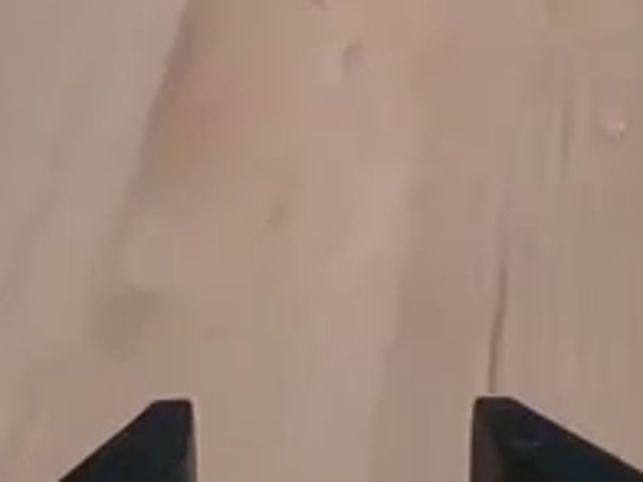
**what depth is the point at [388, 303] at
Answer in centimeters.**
16.9 centimeters or so.

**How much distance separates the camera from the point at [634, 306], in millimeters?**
Roughly 174 millimeters.

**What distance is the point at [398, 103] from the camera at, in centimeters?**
I'd estimate 18.7 centimeters.

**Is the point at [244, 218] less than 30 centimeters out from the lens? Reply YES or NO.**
YES

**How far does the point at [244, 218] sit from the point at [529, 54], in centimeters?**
6.2 centimeters or so.

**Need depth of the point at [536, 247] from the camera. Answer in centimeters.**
17.7 centimeters or so.

